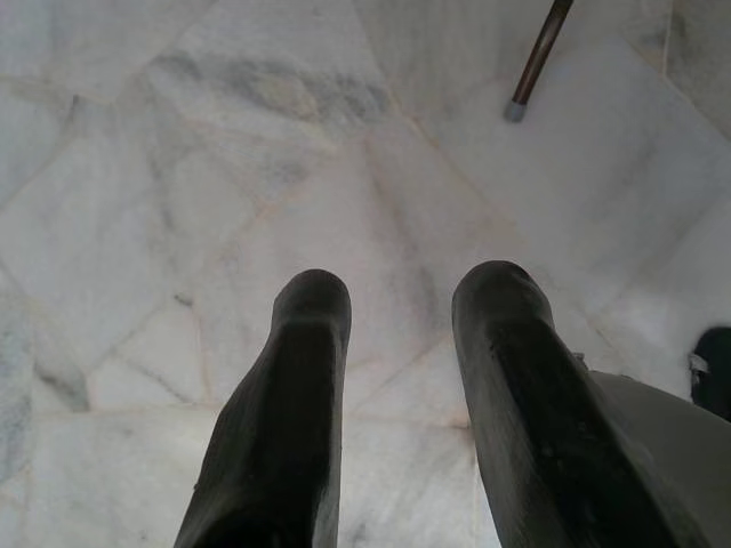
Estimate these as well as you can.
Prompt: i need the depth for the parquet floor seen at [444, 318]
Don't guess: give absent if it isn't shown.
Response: absent

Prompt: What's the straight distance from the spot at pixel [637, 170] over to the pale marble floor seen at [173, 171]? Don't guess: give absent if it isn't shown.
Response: 63 centimeters

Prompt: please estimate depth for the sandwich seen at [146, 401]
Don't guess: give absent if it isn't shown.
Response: absent

